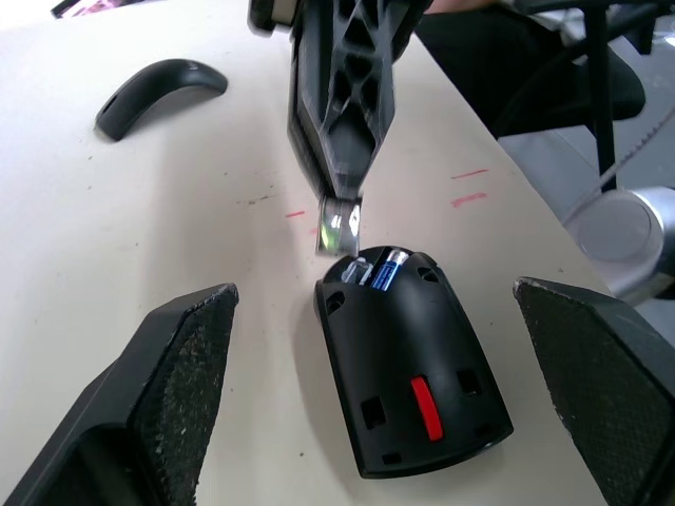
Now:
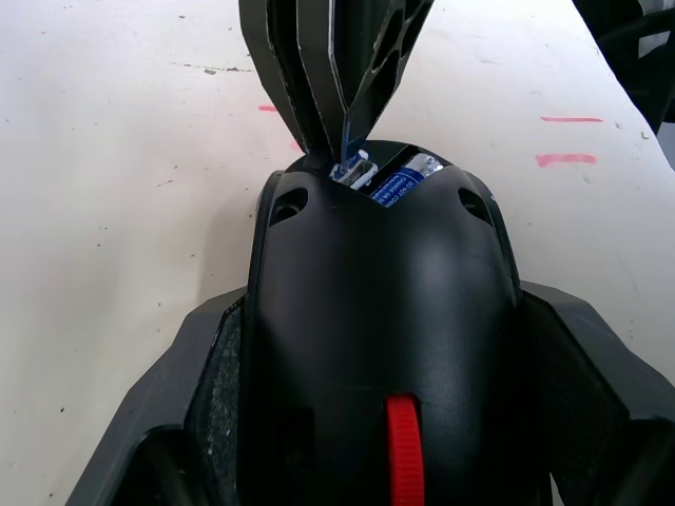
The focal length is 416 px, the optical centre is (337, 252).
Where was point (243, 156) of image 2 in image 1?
[284, 246]
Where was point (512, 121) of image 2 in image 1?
[433, 185]
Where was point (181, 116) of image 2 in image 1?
[243, 232]
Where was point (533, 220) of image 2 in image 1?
[453, 239]
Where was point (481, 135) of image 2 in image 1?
[416, 198]
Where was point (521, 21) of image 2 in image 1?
[430, 118]
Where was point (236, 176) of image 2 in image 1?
[284, 257]
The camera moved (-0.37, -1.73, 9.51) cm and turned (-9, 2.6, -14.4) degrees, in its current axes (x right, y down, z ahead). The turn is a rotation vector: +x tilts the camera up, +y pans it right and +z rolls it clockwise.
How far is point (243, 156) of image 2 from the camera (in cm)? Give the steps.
Match in image 1: (284, 246)
Lens distortion: small
With the camera's turn undone = (284, 246) rotated by (9, -2.6, 14.4) degrees = (275, 165)
Disparity in x = 275 - 243 = 32 px
Pixels from centre = 275 - 337 = -62 px
Depth = (focal length * move right - pixels from centre * move ahead) / disparity = (416 * (-0.37) - (-62) * 9.51) / 32 = (-153.92 - (-589.62)) / 32 = 435.7 / 32 = 13.6 cm
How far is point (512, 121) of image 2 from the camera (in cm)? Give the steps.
Match in image 1: (433, 185)
Lens distortion: small
With the camera's turn undone = (433, 185) rotated by (9, -2.6, 14.4) degrees = (439, 142)
Disparity in x = 439 - 512 = -73 px
Pixels from centre = 439 - 337 = 102 px
Depth = (focal length * move right - pixels from centre * move ahead) / disparity = (416 * (-0.37) - 102 * 9.51) / (-73) = (-153.92 - 970.02) / (-73) = -1123.94 / (-73) = 15.4 cm
